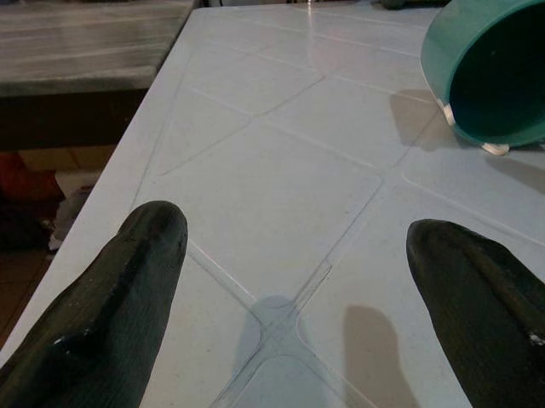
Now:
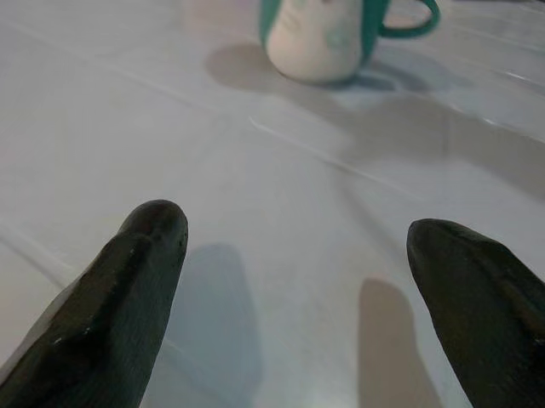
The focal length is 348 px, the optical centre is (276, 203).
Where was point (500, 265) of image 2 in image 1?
on the gripper
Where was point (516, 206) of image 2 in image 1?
out of view
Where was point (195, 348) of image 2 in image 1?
[369, 390]
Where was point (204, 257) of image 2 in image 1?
[369, 305]
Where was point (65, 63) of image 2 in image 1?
[237, 120]
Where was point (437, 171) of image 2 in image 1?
out of view
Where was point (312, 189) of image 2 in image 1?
hidden
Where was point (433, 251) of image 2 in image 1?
on the gripper
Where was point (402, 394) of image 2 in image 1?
out of view
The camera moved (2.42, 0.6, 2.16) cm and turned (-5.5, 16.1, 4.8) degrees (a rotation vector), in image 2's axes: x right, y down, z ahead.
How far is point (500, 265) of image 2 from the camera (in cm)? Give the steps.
Same point in image 1: it moves with the camera, so can't triangulate
Depth by eye: about 7.1 cm
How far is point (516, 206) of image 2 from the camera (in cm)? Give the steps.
Same point in image 1: out of view, so can't triangulate
Depth by eye: about 15.6 cm
